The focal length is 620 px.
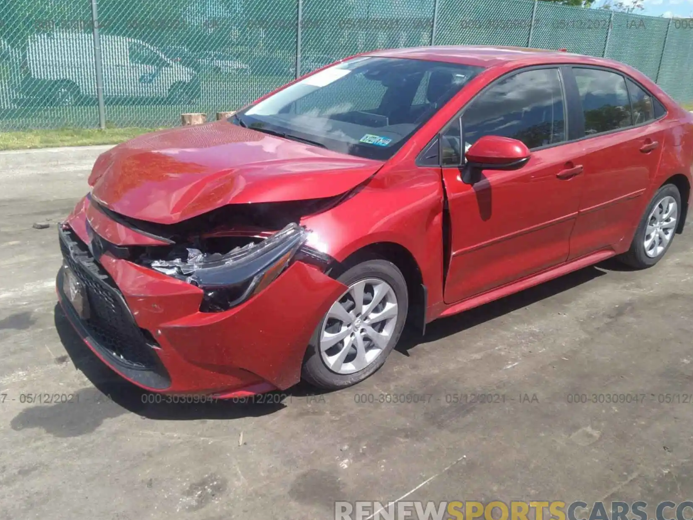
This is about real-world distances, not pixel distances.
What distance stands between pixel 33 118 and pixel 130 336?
24.6 ft

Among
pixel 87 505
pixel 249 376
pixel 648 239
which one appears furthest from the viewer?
pixel 648 239

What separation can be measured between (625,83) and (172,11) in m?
7.48

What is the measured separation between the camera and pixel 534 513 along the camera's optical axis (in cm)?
248

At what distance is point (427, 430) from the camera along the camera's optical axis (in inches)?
116

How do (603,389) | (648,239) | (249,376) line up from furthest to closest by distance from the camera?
1. (648,239)
2. (603,389)
3. (249,376)

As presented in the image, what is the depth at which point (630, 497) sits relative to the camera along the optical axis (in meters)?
2.58

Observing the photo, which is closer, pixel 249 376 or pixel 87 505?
pixel 87 505

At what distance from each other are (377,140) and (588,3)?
3354 centimetres

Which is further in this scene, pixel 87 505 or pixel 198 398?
pixel 198 398

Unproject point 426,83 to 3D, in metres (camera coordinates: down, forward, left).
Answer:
(-1.05, 3.69, -0.48)

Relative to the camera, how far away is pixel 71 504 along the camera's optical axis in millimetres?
2385

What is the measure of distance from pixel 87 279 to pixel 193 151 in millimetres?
838

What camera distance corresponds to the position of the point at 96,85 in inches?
364

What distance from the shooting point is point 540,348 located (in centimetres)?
378

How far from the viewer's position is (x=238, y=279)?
104 inches

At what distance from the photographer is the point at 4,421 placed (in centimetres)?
285

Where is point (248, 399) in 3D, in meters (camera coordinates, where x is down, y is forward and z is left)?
(0.70, 3.11, 0.49)

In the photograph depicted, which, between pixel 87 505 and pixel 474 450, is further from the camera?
pixel 474 450

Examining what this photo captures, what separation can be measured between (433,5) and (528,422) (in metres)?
10.7

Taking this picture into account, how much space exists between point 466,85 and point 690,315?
236 centimetres

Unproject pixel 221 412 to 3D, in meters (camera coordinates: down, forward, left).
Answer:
(0.73, 3.00, 0.60)

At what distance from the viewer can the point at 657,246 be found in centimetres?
515
